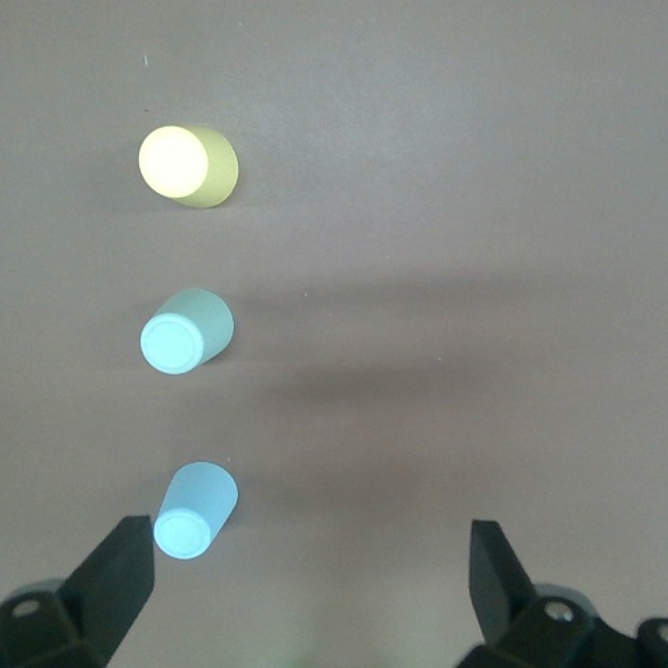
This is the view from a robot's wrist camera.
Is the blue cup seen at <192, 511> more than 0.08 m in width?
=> nope
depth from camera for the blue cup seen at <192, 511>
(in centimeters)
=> 51.7
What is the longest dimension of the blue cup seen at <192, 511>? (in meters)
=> 0.102
